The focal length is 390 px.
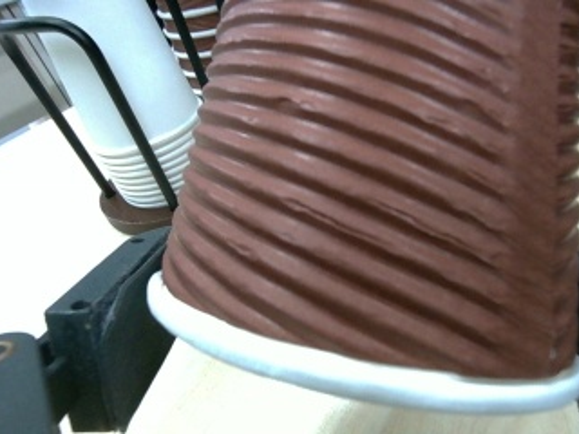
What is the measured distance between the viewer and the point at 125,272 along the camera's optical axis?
7.7cm

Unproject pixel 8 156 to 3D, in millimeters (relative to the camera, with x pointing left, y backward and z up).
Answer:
(292, -421, 63)

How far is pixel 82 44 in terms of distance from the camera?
0.613 ft

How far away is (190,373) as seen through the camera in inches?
7.00

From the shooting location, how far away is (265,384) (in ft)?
0.544

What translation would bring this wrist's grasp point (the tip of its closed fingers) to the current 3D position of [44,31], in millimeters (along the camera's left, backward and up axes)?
(128, -73, 93)

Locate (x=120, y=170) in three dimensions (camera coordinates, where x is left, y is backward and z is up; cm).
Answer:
(10.3, -24.5, 2.8)

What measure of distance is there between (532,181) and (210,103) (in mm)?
50

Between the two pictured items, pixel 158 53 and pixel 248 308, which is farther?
pixel 158 53

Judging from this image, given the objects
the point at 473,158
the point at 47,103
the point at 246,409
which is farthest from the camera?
the point at 47,103

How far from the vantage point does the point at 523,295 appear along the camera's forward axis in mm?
51

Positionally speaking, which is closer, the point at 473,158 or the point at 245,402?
the point at 473,158

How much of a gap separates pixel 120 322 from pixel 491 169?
0.214 feet

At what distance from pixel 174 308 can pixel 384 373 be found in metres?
0.033

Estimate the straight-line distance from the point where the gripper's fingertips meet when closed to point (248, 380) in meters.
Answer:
0.090

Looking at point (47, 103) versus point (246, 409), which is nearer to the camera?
point (246, 409)

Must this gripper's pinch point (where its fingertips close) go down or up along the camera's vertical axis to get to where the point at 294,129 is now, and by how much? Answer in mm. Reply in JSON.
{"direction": "up", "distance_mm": 19}

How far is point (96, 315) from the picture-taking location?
0.067 metres

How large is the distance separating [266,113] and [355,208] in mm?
19

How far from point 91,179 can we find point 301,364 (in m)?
0.337

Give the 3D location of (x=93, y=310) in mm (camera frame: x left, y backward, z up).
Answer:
(33, -67, -16)

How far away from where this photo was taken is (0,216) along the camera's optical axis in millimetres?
327

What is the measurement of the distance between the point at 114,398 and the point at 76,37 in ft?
0.576

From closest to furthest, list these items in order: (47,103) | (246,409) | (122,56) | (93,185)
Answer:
(246,409) → (122,56) → (47,103) → (93,185)

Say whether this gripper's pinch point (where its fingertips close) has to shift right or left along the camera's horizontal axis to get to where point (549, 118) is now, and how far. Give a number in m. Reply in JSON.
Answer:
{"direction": "right", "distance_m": 0.020}

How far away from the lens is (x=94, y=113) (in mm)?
223

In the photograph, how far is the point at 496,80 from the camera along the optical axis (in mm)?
49
